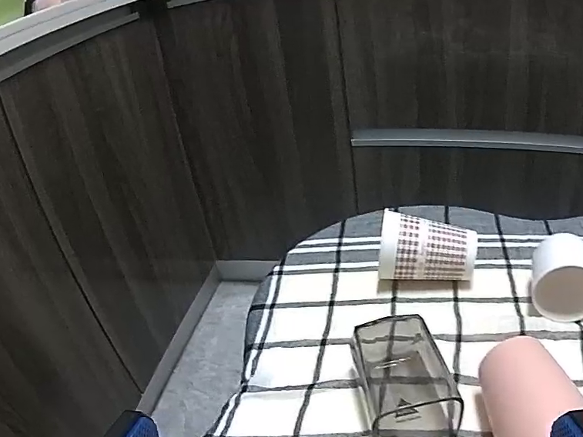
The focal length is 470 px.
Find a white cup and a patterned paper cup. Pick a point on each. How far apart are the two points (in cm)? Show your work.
White cup: pixel (567, 288), depth ≈ 40.1 cm
Patterned paper cup: pixel (417, 249), depth ≈ 44.8 cm
Difference across the image ≈ 13.8 cm
Depth difference = 44.8 − 40.1 = 4.7 cm
Total distance = √(difference across the image² + depth difference²) = √(13.8² + 4.7²) = 14.6 cm
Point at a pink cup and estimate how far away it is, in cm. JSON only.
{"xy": [528, 391], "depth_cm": 29.8}
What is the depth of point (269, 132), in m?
0.961
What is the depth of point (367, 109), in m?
0.898
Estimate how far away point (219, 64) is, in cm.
86.9
